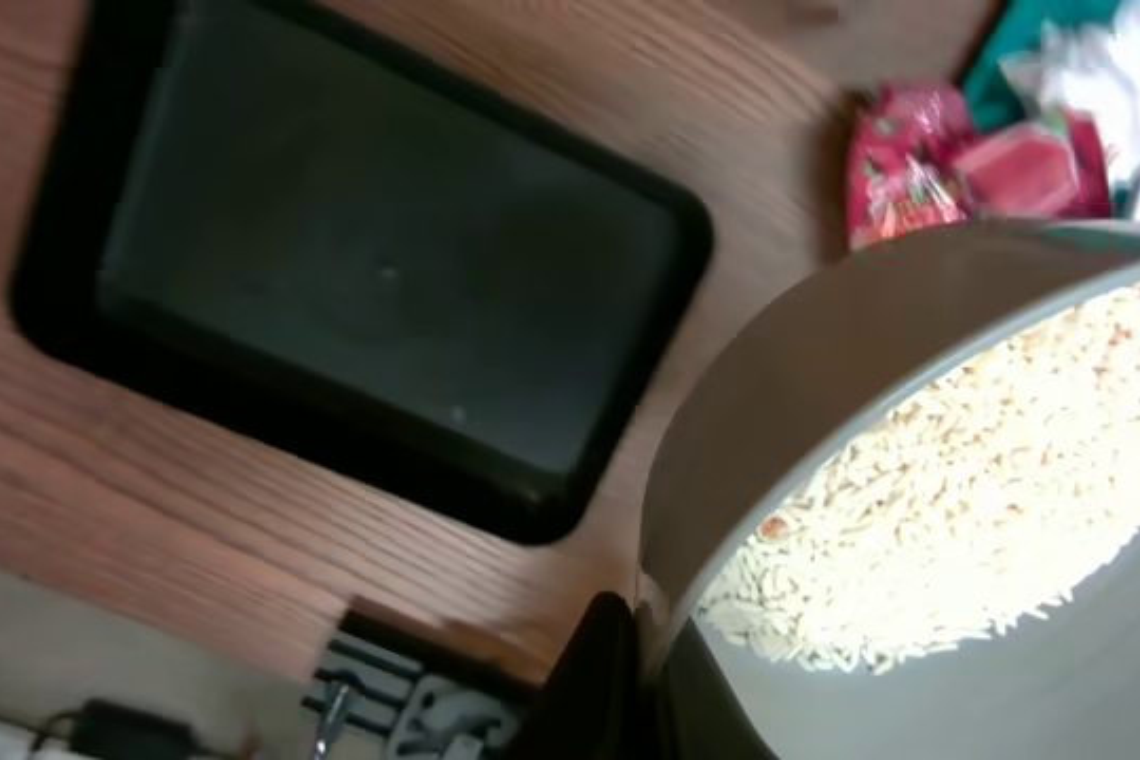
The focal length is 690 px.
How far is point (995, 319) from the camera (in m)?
0.065
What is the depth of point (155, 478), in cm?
35.6
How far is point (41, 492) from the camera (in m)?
0.354
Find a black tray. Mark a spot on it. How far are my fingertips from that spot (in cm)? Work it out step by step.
Where the fingertips would meet: at (630, 624), depth ≈ 9.5 cm
Black tray: at (362, 264), depth ≈ 33.3 cm
Ahead = object depth - fingertip depth = 33.3 - 9.5 = 23.8 cm
Right of the fingertips ≈ -13.3 cm
Down from the fingertips ≈ -9.1 cm
Total distance = √(ahead² + right² + down²) = √(23.8² + (-13.3)² + (-9.1)²) = 28.7 cm
